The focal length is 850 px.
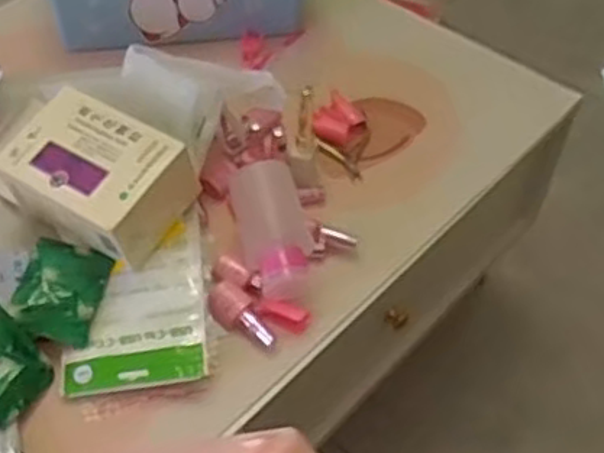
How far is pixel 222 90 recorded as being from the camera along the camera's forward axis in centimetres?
78.1

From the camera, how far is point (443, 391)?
3.935 feet

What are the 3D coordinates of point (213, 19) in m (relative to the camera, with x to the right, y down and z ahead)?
(-0.103, -0.241, 0.969)

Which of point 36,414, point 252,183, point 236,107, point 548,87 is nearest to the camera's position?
point 36,414

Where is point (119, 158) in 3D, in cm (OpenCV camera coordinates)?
(-15.4, -5.8, 70.6)

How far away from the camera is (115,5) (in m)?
0.918

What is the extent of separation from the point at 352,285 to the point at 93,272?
0.232 metres

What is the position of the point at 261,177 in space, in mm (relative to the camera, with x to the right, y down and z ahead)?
(-36, -44, 745)

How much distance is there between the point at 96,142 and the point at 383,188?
0.286 metres

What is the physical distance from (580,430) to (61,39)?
75.2 centimetres

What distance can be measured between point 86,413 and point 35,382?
0.153ft

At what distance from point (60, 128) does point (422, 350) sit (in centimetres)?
67.4

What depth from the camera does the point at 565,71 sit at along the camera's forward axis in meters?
1.704

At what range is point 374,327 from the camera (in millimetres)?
994

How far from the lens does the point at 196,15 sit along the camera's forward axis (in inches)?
37.81

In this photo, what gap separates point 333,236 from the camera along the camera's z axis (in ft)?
2.591

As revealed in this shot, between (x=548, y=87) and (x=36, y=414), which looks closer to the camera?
(x=36, y=414)

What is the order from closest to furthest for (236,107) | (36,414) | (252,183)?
(36,414) → (252,183) → (236,107)

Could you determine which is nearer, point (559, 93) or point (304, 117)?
point (304, 117)

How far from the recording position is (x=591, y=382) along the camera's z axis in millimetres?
1068

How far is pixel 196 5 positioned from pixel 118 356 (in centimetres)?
44.9

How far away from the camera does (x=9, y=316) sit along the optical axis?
671mm

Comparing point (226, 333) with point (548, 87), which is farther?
point (548, 87)
